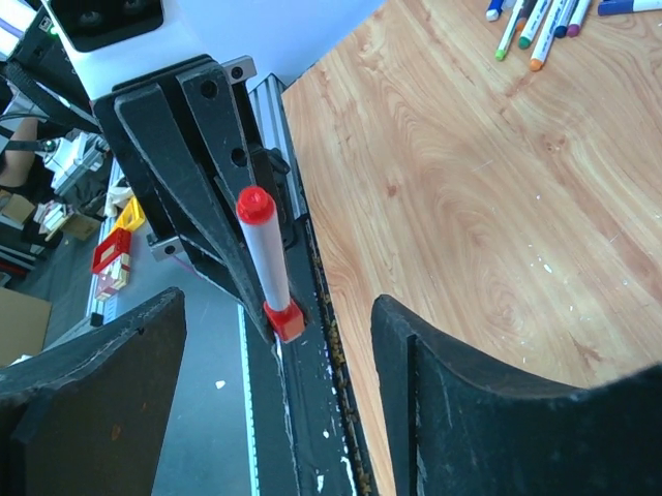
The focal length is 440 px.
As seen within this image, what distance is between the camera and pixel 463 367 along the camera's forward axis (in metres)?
0.084

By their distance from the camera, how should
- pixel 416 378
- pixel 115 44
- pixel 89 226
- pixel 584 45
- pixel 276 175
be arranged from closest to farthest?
pixel 416 378 → pixel 115 44 → pixel 584 45 → pixel 276 175 → pixel 89 226

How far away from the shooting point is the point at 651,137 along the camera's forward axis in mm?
378

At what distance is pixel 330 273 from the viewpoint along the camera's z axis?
53.4 cm

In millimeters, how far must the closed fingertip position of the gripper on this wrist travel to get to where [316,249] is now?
428

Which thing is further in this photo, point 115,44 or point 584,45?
point 584,45

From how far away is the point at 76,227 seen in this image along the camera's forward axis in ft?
10.779

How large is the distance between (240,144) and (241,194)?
10.0cm

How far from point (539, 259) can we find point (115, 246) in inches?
31.85

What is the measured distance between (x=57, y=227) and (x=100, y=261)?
2702mm

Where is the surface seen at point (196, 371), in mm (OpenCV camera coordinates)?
(-189, 173, 608)

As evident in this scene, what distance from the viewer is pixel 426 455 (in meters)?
0.089

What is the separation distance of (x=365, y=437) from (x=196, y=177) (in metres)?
0.322

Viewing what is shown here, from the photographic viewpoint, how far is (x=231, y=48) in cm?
77.7

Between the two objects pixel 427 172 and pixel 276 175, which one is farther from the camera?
pixel 276 175

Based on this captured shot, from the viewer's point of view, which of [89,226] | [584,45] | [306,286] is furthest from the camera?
[89,226]

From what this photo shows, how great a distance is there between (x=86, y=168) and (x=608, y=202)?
142.0 cm

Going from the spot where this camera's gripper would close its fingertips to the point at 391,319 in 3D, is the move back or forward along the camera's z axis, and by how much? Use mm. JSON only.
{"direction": "back", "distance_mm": 31}

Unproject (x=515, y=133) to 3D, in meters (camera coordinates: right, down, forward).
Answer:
(0.183, -0.114, 0.457)

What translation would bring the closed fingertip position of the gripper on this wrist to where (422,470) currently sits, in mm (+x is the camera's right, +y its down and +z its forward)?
(36, 28, -57)

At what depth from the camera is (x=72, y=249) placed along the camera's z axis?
3.512 metres

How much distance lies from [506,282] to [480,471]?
36.0cm

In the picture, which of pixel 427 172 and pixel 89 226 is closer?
pixel 427 172

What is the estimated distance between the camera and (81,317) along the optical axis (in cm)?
286.3

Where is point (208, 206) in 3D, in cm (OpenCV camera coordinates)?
(-5.5, -1.9, 19.5)

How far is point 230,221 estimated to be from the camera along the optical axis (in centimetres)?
20.0

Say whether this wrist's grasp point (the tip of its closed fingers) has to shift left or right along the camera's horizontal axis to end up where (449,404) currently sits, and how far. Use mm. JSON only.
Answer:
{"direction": "right", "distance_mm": 38}
